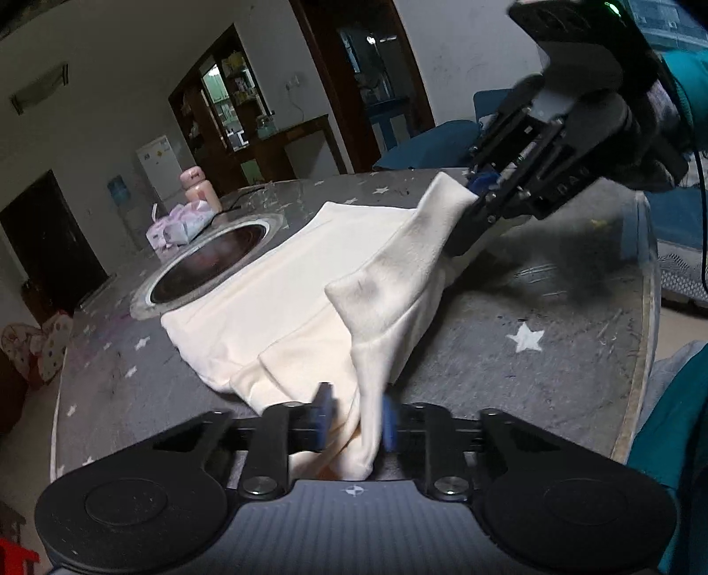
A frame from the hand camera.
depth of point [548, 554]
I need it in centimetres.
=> I'd say 3.6 centimetres.
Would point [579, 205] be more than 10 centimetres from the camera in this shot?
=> yep
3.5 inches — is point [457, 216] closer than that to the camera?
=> nope
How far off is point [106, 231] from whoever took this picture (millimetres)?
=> I'd estimate 3514 millimetres.
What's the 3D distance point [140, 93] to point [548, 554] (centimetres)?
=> Just about 553.1 centimetres.
